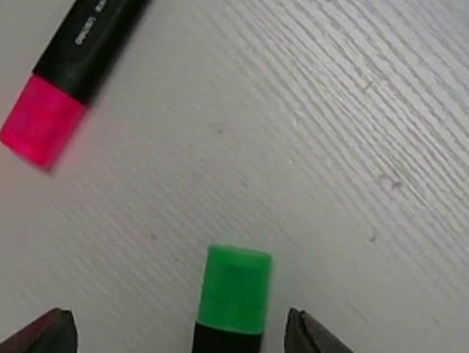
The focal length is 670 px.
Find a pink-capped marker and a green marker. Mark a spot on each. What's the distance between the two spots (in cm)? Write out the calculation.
Pink-capped marker: pixel (83, 52), depth ~ 27.5 cm
Green marker: pixel (235, 275), depth ~ 26.8 cm
Difference in the image plane ~ 11.0 cm
Depth difference = 27.5 - 26.8 = 0.7 cm
Distance = sqrt(difference in the image plane**2 + depth difference**2) = sqrt(11.0**2 + 0.7**2) = 11.0 cm
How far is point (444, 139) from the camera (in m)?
0.26
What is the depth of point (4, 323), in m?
0.30
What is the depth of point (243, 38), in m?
0.28
